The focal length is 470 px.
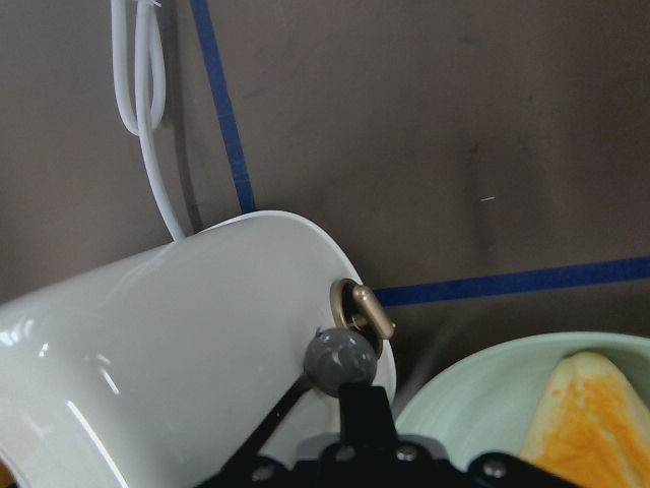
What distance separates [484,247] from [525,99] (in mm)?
69

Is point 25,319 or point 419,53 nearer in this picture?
point 25,319

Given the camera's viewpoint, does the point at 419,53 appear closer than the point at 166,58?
Yes

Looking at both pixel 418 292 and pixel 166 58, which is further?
pixel 166 58

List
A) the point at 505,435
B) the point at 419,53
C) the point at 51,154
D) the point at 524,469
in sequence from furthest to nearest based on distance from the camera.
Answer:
the point at 51,154 → the point at 505,435 → the point at 419,53 → the point at 524,469

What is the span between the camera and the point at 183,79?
0.262m

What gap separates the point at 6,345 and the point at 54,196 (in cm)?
23.2

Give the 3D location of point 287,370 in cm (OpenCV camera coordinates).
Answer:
(-1.3, 4.2, 15.6)

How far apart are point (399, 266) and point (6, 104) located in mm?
278

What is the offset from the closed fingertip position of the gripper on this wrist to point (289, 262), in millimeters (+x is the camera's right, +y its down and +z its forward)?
(-27, -50, 31)

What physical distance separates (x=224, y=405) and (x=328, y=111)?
15.8 centimetres

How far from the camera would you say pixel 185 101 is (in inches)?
10.42

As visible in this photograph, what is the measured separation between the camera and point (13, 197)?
1.071ft

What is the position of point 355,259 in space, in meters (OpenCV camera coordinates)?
(0.015, 0.008, 0.250)

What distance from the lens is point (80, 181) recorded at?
30.3cm

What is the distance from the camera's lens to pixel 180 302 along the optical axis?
14.1 centimetres

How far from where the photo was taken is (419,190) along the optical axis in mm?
232

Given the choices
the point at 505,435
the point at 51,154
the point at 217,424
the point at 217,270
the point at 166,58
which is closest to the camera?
the point at 217,424

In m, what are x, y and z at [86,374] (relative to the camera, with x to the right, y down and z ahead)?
(-0.057, 0.031, 0.111)

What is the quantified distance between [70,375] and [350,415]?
0.243 feet

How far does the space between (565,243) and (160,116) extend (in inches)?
8.65

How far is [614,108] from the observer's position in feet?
0.647

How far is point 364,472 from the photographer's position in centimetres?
10.7

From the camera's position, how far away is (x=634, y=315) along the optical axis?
210 mm

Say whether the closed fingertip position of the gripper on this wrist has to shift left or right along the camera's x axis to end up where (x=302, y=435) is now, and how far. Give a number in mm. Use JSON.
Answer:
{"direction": "left", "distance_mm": 20}

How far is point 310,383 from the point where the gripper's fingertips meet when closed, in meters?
0.020

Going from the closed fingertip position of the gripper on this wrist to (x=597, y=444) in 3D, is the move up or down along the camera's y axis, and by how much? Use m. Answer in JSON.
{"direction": "down", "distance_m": 0.023}
